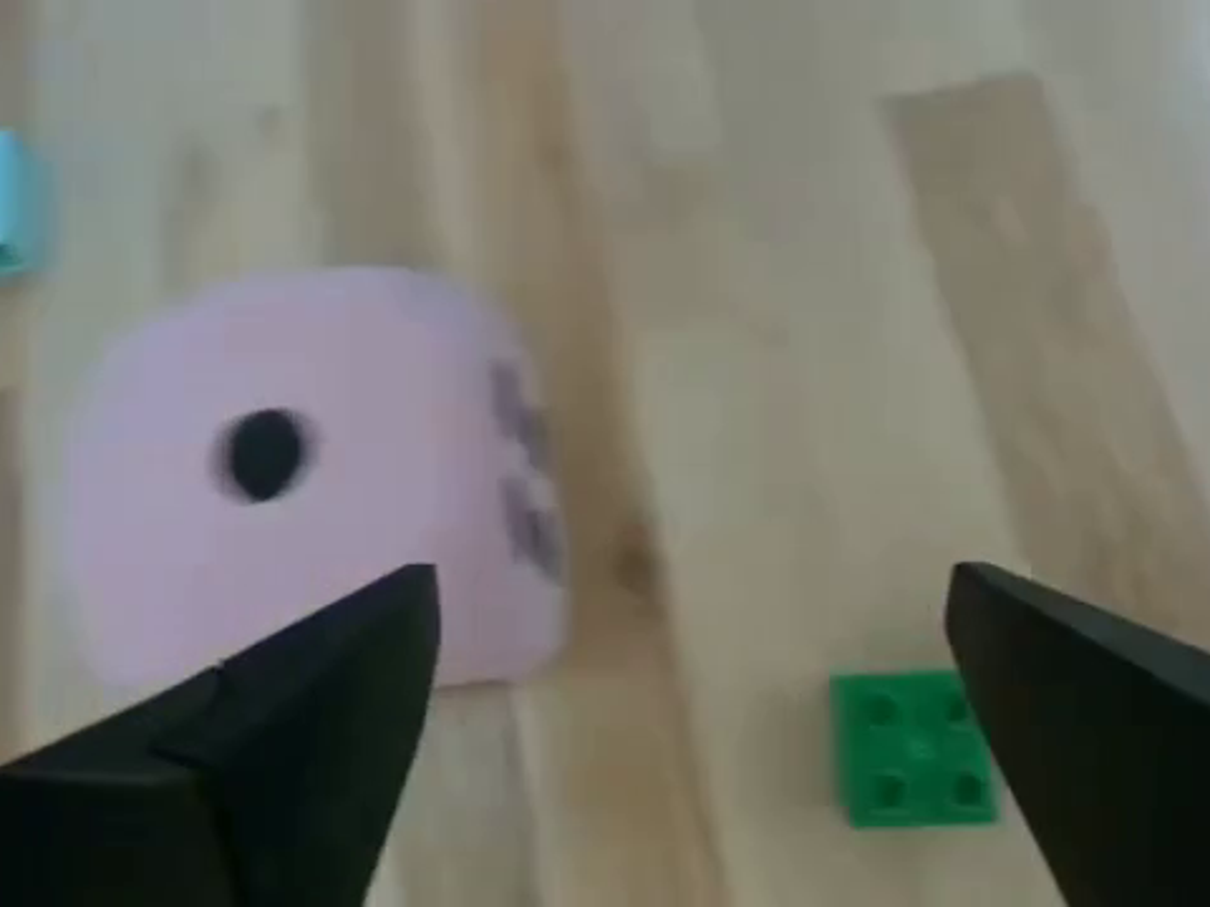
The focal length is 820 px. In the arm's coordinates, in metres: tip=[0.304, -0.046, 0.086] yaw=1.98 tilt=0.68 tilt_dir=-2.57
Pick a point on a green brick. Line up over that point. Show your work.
Green brick: pixel (911, 747)
Where the gripper would land: (728, 663)
Gap right in the image ≈ 0.039 m
Gap up in the image ≈ -0.019 m
Image right, in the arm's axes = (cos(yaw), sin(yaw)) = (cos(1.98), sin(1.98)) = (-0.398, 0.917)
Image up, in the arm's axes = (-sin(yaw), cos(yaw)) = (-0.917, -0.398)
Move = gap right * image right + gap up * image up = 0.039 * (-0.398, 0.917) + (-0.019) * (-0.917, -0.398) = (0.002, 0.043) m
Goal = tip + move = (0.304, -0.046) + (0.002, 0.043) = (0.306, -0.003) m
Distance to move = sqrt(0.002^2 + 0.043^2) = 0.043 m
Already lined up (within 0.02 m)? 0.043 >= 0.02, so no
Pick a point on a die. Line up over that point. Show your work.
Die: pixel (303, 467)
Where the gripper would land: (728, 663)
Gap right in the image ≈ -0.068 m
Gap up in the image ≈ 0.026 m
Image right, in the arm's axes = (cos(yaw), sin(yaw)) = (cos(1.98), sin(1.98)) = (-0.398, 0.917)
Image up, in the arm's axes = (-sin(yaw), cos(yaw)) = (-0.917, -0.398)
Move = gap right * image right + gap up * image up = -0.068 * (-0.398, 0.917) + 0.026 * (-0.917, -0.398) = (0.003, -0.073) m
Goal = tip + move = (0.304, -0.046) + (0.003, -0.073) = (0.307, -0.119) m
Distance to move = sqrt(0.003^2 + (-0.073)^2) = 0.073 m
Already lined up (within 0.02 m)? 0.073 >= 0.02, so no
